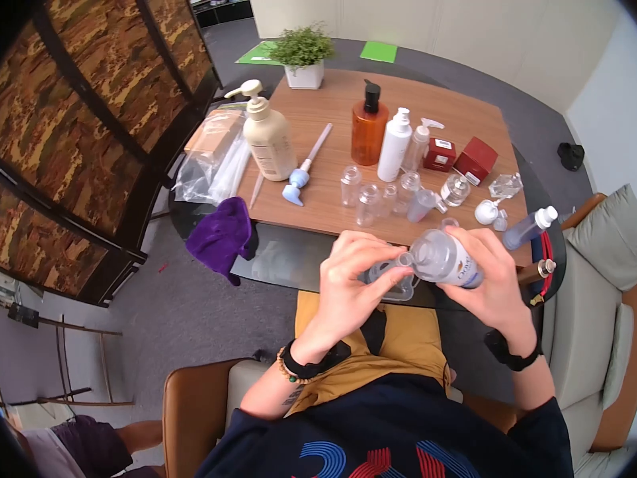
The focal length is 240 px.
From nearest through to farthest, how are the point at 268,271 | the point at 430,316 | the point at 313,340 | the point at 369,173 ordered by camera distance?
the point at 313,340, the point at 369,173, the point at 430,316, the point at 268,271

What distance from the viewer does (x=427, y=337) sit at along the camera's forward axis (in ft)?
1.856

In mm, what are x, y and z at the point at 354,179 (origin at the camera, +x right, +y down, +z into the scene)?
(61, -103, 410)

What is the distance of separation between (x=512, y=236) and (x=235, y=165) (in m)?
0.649

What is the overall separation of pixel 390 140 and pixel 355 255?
0.244 metres

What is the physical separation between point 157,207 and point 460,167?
4.915 feet

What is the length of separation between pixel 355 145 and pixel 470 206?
29.3cm

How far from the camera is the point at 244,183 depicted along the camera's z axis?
1.700ft

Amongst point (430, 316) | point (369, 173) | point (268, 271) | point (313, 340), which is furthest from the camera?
point (268, 271)

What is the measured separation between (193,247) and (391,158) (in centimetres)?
45.9

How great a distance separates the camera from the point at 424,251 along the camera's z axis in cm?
26.1

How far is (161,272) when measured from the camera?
1.132 meters

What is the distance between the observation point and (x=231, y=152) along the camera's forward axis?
53.2cm

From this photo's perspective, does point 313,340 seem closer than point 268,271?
Yes

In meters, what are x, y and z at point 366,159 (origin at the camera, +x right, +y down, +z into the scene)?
(0.104, -0.176, 0.509)

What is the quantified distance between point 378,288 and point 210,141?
52.2 centimetres

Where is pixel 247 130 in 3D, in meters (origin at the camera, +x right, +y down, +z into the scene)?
(-0.120, -0.182, 0.369)

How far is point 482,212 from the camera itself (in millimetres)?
442

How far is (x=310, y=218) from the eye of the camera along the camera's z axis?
483mm

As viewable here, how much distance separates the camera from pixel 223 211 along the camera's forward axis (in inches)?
19.04

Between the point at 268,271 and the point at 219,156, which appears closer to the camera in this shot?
the point at 219,156

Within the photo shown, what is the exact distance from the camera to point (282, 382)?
315mm
